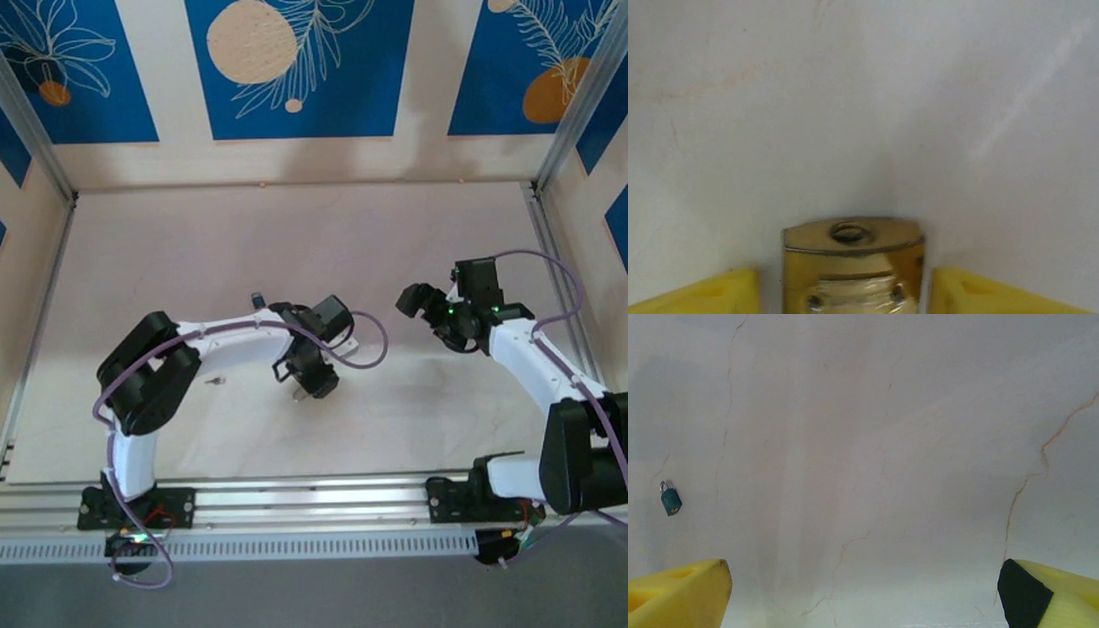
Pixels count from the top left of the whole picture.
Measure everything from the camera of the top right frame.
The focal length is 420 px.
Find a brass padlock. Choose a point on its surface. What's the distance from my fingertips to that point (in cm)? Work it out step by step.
Where the fingertips would meet: at (843, 290), depth ~ 9.4 cm
Brass padlock: at (853, 275), depth ~ 8.1 cm
Forward = object depth - fingertip depth = 8.1 - 9.4 = -1.3 cm
Right of the fingertips ~ 0.2 cm
Down from the fingertips ~ -0.7 cm
Straight-line distance = sqrt(forward**2 + right**2 + down**2) = sqrt((-1.3)**2 + 0.2**2 + (-0.7)**2) = 1.5 cm
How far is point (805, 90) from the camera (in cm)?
8.6
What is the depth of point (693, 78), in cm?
8.5
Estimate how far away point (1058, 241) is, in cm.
9.8
